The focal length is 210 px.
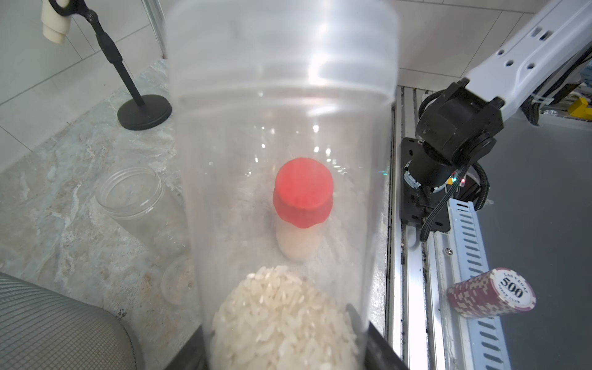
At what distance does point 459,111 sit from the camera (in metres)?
0.256

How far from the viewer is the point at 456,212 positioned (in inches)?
13.85

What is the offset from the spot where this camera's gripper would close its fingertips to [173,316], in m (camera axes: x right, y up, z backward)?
(-0.142, -0.093, -0.162)

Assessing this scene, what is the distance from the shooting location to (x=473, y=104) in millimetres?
251

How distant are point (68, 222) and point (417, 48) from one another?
0.780 m

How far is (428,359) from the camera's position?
24.3 centimetres

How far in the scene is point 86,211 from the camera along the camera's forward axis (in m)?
0.336

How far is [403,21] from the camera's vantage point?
47.4 centimetres

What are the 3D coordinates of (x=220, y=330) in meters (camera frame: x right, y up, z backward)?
(-0.021, -0.039, -0.064)

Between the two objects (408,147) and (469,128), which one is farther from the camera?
(408,147)

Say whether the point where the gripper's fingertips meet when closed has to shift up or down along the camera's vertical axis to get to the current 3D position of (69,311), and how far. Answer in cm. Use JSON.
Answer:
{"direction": "down", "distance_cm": 3.5}

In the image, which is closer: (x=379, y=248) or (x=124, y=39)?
(x=379, y=248)

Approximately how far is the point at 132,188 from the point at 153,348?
175mm

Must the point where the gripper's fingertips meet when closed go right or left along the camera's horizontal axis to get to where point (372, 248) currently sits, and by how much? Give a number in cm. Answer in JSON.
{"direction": "right", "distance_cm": 12.7}

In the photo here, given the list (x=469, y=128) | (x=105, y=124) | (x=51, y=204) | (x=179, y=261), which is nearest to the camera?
(x=469, y=128)

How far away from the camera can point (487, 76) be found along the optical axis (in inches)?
9.50

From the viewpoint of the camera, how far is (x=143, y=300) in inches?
10.48

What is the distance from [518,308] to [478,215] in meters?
0.180

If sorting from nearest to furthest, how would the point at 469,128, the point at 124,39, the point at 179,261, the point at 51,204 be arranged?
the point at 469,128
the point at 179,261
the point at 51,204
the point at 124,39

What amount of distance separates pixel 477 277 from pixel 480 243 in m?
0.110

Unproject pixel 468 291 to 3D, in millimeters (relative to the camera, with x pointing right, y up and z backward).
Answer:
(218, -110, -248)

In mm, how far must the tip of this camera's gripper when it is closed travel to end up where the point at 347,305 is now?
210

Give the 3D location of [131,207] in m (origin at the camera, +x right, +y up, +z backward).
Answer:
(-0.164, -0.013, -0.216)

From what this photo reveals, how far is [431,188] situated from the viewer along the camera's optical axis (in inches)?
14.17

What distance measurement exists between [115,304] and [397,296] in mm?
370

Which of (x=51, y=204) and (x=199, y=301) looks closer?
(x=199, y=301)

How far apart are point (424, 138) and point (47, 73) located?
74.4 centimetres
